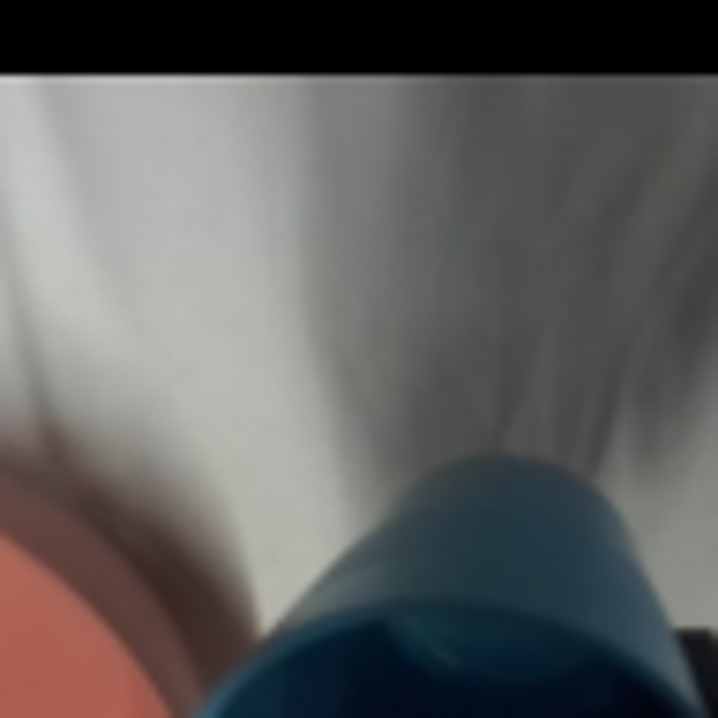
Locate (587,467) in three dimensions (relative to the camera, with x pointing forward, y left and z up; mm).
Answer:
(228, -58, -27)

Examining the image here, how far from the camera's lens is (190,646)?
25.4 cm

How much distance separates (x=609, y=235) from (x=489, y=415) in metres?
0.052

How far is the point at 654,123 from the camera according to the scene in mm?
215

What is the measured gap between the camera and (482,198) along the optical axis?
224mm

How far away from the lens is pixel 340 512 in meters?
0.240

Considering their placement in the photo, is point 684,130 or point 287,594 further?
point 287,594

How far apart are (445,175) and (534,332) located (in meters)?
0.042

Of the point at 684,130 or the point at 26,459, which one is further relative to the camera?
the point at 26,459

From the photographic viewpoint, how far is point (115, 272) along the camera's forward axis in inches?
9.50

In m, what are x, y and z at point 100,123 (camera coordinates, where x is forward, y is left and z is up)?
(0.237, 0.057, 0.051)

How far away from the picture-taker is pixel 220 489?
24.5 cm

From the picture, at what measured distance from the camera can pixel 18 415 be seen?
0.824 ft

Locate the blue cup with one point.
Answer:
(445, 676)

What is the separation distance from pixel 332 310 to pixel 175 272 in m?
0.038

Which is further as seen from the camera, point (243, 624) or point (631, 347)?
point (243, 624)

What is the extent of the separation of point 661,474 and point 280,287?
10.6 cm

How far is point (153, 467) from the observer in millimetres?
247
